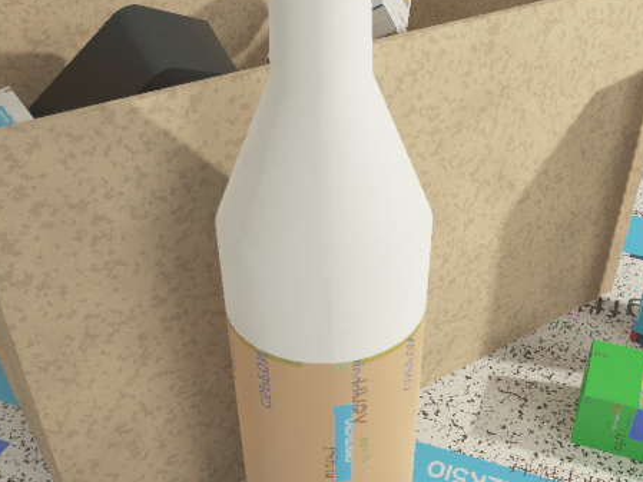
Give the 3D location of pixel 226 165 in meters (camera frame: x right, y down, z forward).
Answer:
(-0.037, -0.030, 0.297)

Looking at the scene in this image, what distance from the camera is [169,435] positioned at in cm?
34.9

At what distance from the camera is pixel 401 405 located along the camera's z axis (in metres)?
0.282

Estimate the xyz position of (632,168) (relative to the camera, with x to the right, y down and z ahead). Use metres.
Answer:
(0.195, -0.046, 0.465)

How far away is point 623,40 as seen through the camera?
1.311 feet

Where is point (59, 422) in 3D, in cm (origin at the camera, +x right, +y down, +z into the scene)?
(-10.8, 7.5, 31.0)

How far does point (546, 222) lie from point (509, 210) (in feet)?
0.128

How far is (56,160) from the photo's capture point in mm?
259

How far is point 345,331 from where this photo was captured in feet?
0.805

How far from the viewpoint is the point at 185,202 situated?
295mm

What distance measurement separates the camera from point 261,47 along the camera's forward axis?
1.895ft

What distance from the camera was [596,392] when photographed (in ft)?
1.277

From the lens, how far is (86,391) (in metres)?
0.310
